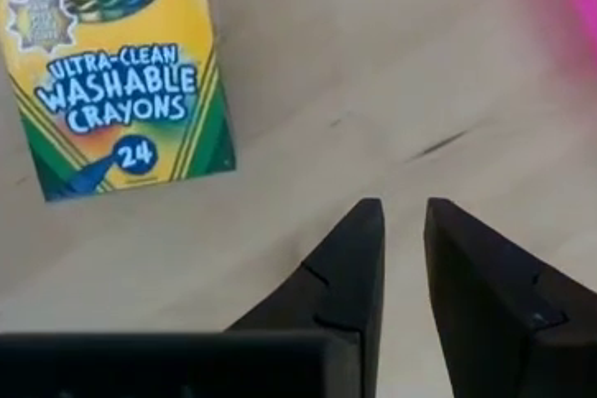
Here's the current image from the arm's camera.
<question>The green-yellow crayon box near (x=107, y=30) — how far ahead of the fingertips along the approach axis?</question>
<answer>Approximately 8.8 cm.</answer>
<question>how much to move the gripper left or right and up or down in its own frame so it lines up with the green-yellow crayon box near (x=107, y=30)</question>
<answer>Move 9.4 cm to the left and 2.6 cm up.</answer>
